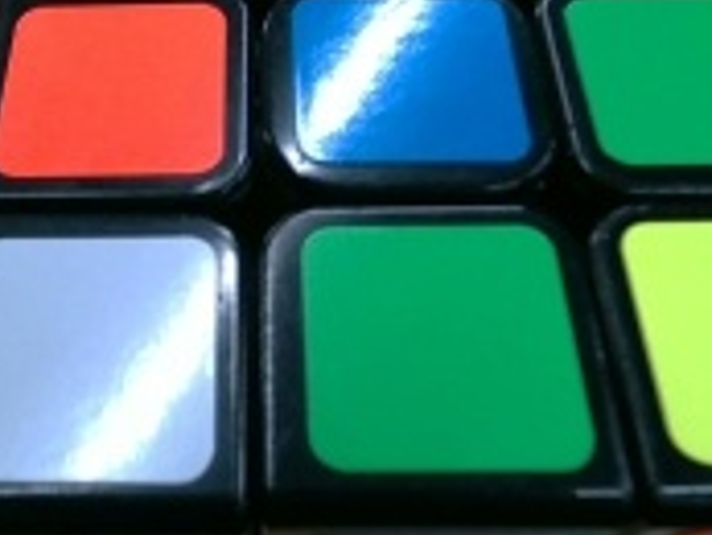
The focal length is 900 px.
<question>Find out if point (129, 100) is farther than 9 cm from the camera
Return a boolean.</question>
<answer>false</answer>
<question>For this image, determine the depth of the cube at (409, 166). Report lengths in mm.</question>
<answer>72 mm</answer>
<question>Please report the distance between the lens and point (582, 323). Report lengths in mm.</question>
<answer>66 mm</answer>
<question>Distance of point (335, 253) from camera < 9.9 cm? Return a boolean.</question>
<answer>true</answer>
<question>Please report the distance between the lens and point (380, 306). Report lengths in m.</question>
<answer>0.065 m</answer>
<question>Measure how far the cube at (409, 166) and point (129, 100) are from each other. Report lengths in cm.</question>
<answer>2.4 cm</answer>
